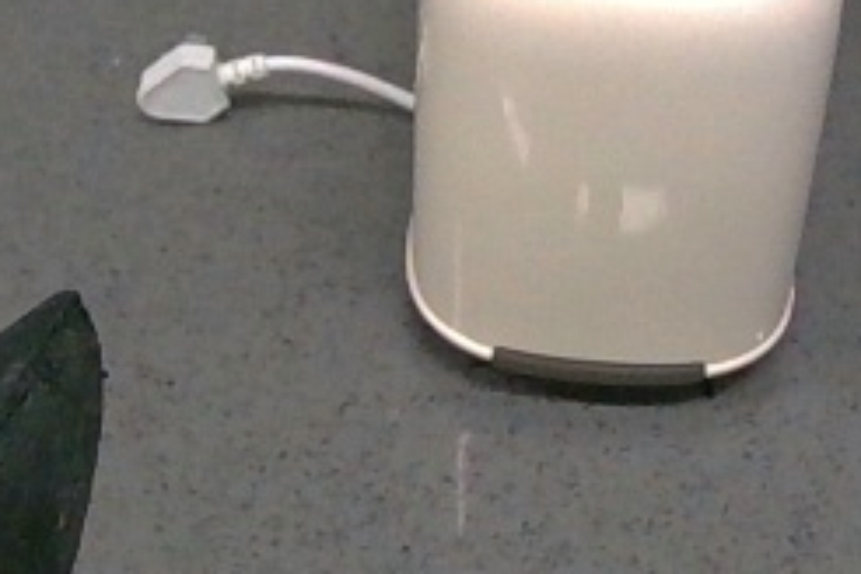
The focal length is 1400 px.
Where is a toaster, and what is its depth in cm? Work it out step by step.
Location: (621, 89)
Edges: (421, 37), (829, 63)
Size in the image = √((829 - 421)² + (63 - 37)²) = 409 px
Real size ≈ 12.3 cm
Distance from the camera = focal length × real size / size in the image = 1400 × 12.3 / 409 = 42.1 cm
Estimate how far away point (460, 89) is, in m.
0.42
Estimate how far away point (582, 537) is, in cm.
42.9
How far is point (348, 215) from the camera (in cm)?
55.2
